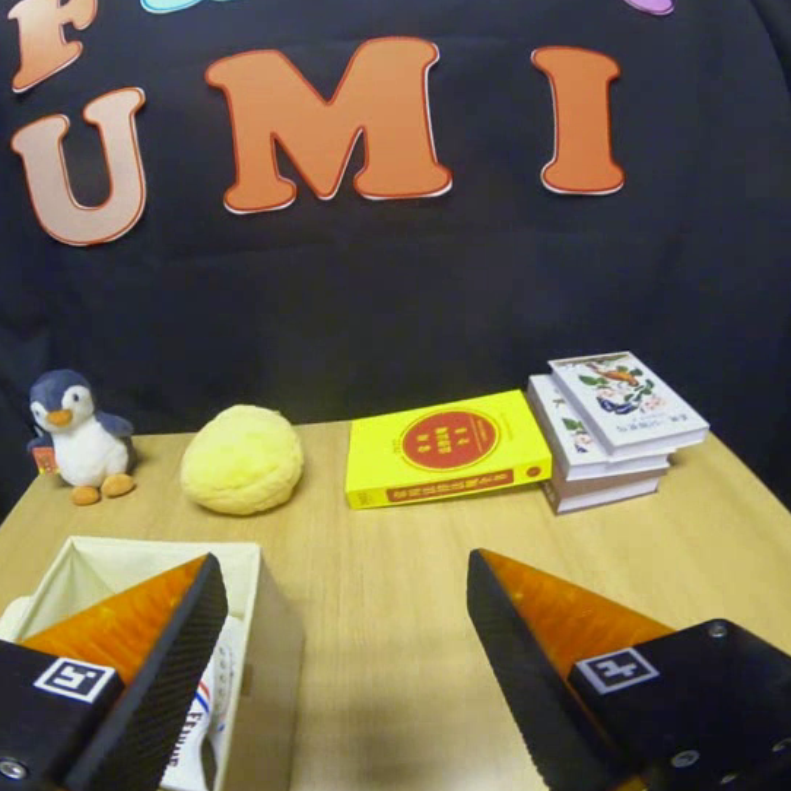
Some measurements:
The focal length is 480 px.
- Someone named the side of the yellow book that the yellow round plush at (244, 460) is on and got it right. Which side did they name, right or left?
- Left
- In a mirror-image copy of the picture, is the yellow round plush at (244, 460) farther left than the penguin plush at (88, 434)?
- Yes
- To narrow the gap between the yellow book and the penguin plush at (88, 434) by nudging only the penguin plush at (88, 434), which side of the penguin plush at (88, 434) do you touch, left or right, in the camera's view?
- Left
